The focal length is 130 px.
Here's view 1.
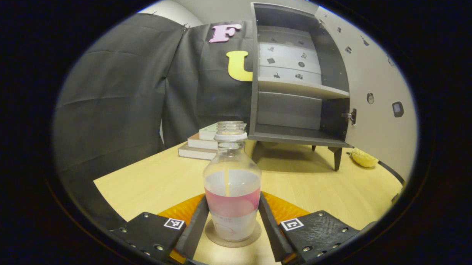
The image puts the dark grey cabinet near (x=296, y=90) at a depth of 17 inches.
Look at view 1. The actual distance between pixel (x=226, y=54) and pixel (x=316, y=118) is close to 33 inches.
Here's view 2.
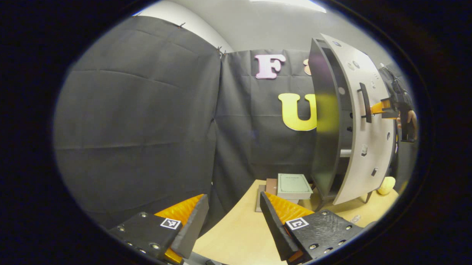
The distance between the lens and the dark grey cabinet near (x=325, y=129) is 19 inches.
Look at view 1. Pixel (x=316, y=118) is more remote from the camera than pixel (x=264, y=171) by 7 inches.
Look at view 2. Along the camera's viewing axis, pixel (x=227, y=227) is 14 inches out.
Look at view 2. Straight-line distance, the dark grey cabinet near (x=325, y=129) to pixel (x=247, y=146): 24 inches.
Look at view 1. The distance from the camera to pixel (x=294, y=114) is 23 inches.
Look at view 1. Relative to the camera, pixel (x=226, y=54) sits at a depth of 31 inches.
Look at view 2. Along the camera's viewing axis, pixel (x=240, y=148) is 38 inches out.
